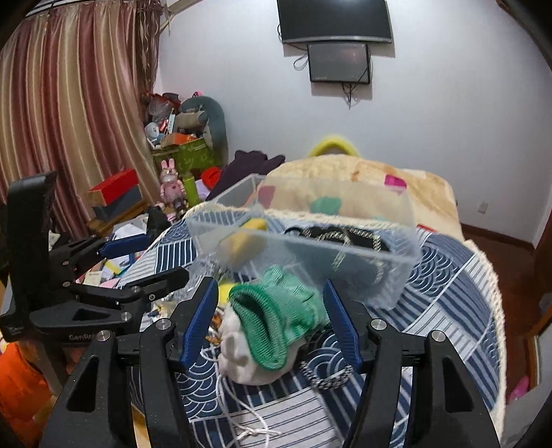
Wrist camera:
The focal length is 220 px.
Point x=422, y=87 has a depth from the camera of 93.7 centimetres.
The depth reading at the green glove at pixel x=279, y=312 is 13.3 centimetres.
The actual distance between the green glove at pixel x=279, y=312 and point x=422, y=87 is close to 155.5 centimetres.
